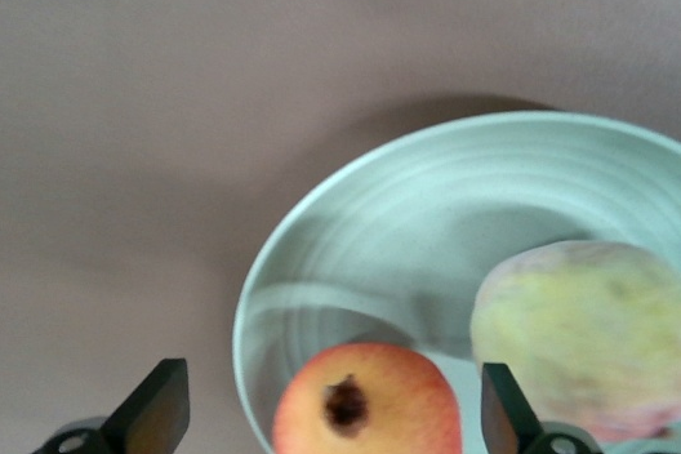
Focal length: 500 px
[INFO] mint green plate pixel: (x=383, y=227)
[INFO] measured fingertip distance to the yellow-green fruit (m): 0.083
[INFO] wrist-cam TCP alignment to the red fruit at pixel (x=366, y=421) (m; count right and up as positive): [0.009, -0.015]
